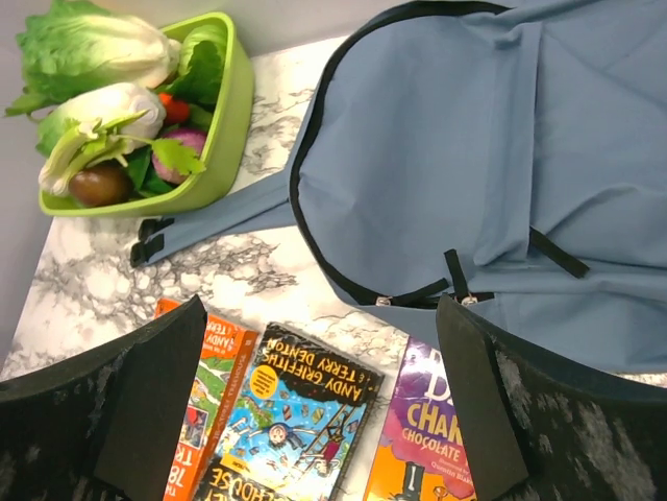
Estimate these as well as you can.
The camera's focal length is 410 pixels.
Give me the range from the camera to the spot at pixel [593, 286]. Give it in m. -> ~0.278m
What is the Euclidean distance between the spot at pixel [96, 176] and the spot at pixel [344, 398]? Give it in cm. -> ~41.7cm
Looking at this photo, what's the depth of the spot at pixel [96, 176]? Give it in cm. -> ~52.1cm
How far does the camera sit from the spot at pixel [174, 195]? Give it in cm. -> ~47.0cm
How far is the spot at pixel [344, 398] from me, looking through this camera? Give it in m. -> ~0.376m
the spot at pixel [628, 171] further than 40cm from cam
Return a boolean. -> false
